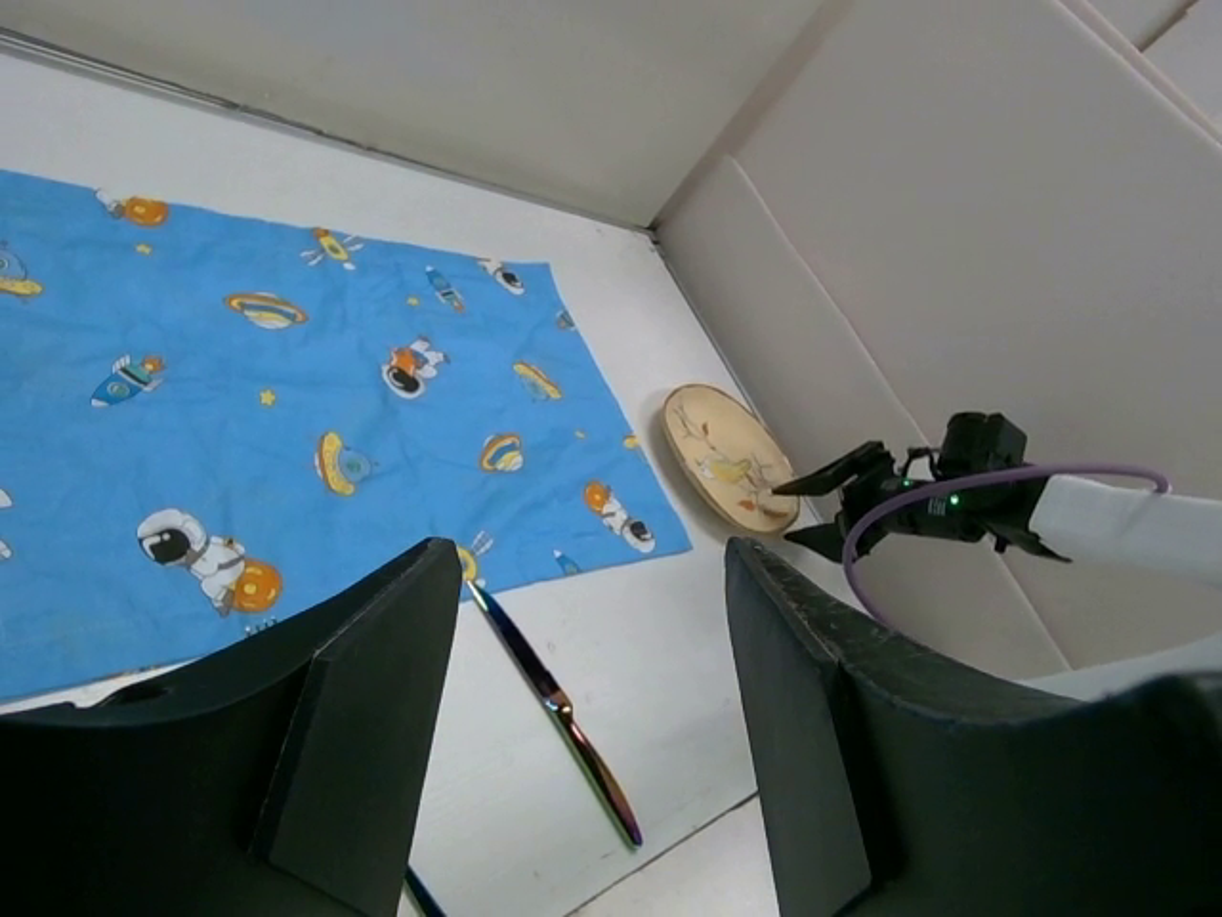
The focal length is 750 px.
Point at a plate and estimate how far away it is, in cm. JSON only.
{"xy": [732, 453], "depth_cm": 85.0}
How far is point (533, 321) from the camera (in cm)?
77.6
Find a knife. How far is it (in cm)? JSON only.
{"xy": [556, 715], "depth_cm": 52.3}
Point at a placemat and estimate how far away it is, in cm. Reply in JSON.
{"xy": [287, 419], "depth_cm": 52.1}
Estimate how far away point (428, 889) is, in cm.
40.9
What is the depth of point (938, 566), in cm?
87.9
